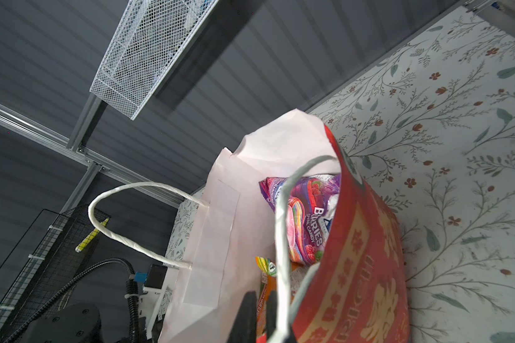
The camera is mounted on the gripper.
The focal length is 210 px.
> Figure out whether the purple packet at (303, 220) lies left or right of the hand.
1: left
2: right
2: right
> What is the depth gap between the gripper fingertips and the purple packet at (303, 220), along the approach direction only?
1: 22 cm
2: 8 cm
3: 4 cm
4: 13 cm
4: 13 cm
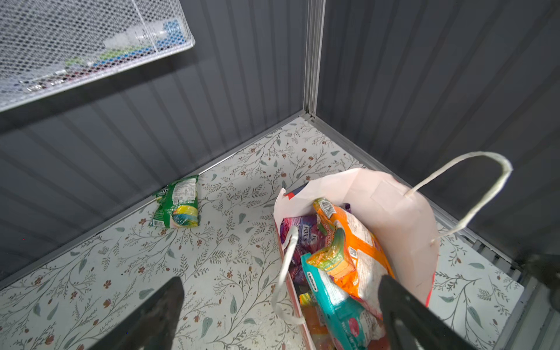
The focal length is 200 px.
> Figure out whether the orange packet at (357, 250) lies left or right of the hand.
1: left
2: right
2: right
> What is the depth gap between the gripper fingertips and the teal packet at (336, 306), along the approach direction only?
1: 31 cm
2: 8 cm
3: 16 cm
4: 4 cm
2: 8 cm
